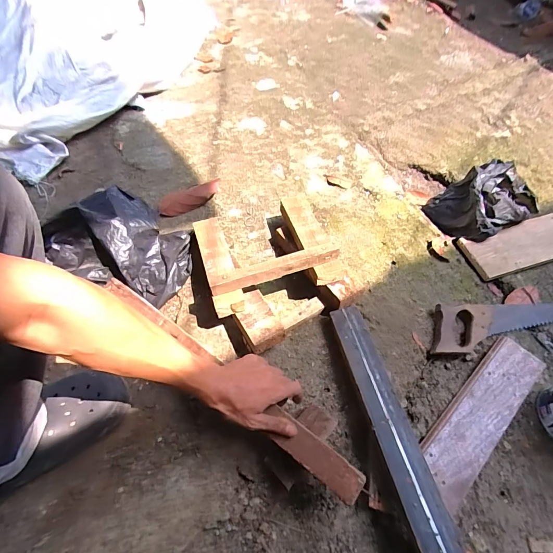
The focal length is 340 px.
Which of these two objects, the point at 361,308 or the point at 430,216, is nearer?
the point at 361,308

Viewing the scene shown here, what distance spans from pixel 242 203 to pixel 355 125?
457 mm

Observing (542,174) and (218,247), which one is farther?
(542,174)

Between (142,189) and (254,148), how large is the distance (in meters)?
0.32

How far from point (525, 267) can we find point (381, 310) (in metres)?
0.36

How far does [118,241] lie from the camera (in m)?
0.66

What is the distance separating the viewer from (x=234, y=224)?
78.1cm

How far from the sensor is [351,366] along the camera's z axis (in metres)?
0.58

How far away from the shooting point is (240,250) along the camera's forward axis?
2.451 feet

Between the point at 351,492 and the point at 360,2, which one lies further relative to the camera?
the point at 360,2

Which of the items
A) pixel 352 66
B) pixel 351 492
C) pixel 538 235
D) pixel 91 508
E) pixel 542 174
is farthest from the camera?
pixel 352 66

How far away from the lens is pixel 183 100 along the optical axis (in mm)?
1035

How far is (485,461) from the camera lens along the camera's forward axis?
1.738ft

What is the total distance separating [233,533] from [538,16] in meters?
2.16

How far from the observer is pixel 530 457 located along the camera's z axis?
54.9 centimetres

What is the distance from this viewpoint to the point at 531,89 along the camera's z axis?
44.73 inches

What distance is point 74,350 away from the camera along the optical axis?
318 mm

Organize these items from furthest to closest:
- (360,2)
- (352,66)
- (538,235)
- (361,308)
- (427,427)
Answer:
(360,2) → (352,66) → (538,235) → (361,308) → (427,427)

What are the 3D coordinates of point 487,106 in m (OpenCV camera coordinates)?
(0.677, -0.545, 1.078)

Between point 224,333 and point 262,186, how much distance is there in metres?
0.40

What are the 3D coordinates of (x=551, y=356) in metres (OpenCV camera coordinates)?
(0.536, 0.156, 0.656)

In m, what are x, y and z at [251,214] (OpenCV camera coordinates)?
(-0.060, -0.147, 0.796)

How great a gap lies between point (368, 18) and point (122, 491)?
5.502 ft
